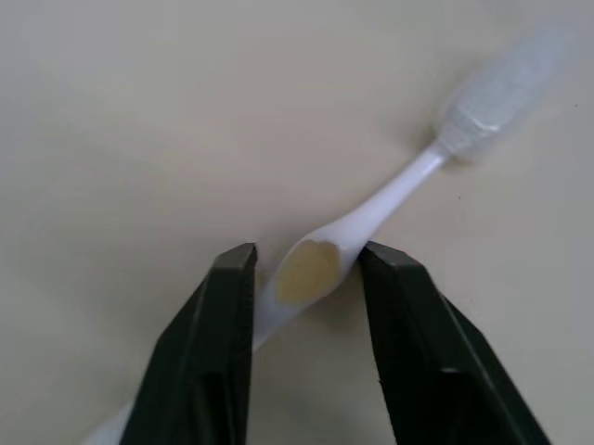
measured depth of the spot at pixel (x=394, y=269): 0.07 m
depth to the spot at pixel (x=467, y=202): 0.10 m
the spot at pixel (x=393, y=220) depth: 0.11 m
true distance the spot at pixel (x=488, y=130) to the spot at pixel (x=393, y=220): 0.04 m
